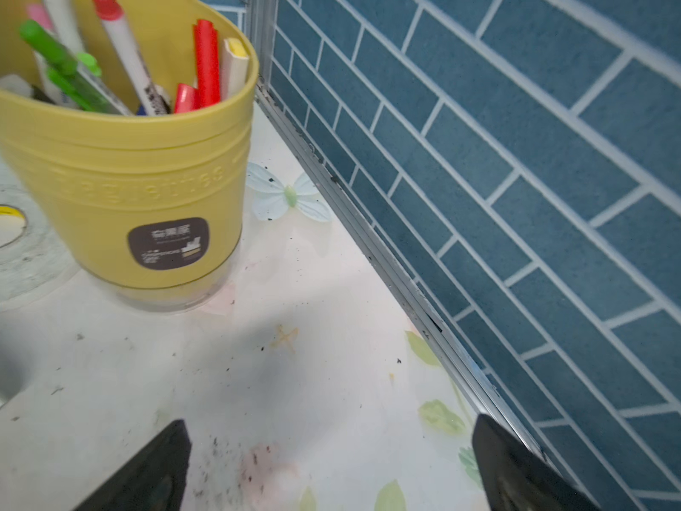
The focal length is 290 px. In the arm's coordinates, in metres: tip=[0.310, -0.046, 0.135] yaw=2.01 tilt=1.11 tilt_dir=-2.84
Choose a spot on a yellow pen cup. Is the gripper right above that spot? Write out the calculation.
Yellow pen cup: at (141, 176)
Spot straight below the gripper: (276, 458)
Error right in the picture: about -0.083 m
Error up in the picture: about 0.082 m
Picture right, in the arm's axes = (cos(yaw), sin(yaw)) = (cos(2.01), sin(2.01)) = (-0.425, 0.905)
Picture up, in the arm's axes = (-sin(yaw), cos(yaw)) = (-0.905, -0.425)
Move = error right * picture right + error up * picture up = -0.083 * (-0.425, 0.905) + 0.082 * (-0.905, -0.425) = (-0.039, -0.110) m
Goal = tip + move = (0.310, -0.046) + (-0.039, -0.110) = (0.271, -0.156) m
Length of the move = sqrt((-0.039)^2 + (-0.110)^2) = 0.117 m
Lined up (within 0.02 m)? 0.117 >= 0.02, so no
